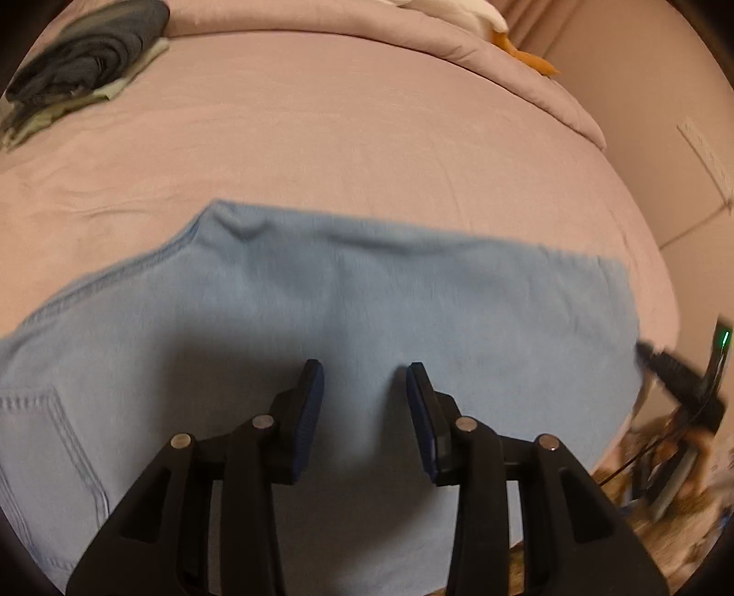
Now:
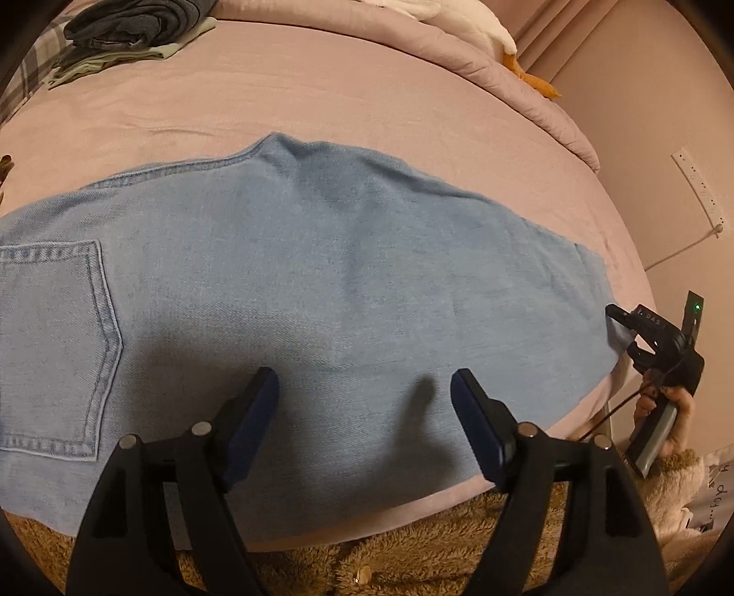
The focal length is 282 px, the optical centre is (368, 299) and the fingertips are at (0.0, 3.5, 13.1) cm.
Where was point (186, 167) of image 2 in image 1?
[116, 275]
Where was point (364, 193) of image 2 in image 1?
[330, 261]
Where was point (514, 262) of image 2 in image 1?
[533, 318]
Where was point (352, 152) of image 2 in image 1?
[307, 215]
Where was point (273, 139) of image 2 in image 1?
[209, 216]
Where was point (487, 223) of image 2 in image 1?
[501, 275]
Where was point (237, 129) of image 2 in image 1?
[176, 196]
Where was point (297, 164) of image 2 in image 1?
[242, 245]
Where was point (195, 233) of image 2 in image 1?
[141, 373]
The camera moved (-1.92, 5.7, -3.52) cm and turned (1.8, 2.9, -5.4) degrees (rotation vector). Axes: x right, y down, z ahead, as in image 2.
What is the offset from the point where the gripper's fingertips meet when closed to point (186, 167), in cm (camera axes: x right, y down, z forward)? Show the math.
Same point in image 1: (116, 275)
Lens distortion: too large to triangulate
Depth ≈ 12.7 cm
Right of the camera ≈ -10.8 cm
Down from the camera ≈ -7.8 cm
Offset = (right, down, depth) − fingertips = (-10.8, -7.8, 12.7) − (0.0, 3.5, 13.1) = (-10.8, -11.3, -0.4) cm
Between the fingers? no
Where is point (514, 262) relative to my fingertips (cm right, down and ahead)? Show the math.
Same point in image 1: (533, 318)
Lens distortion: too large to triangulate
Depth ≈ 21.4 cm
Right of the camera ≈ 12.3 cm
Down from the camera ≈ -3.1 cm
Offset = (right, down, depth) − fingertips = (12.3, -3.1, 21.4) − (0.0, 3.5, 13.1) = (12.3, -6.6, 8.3) cm
Between the fingers? no
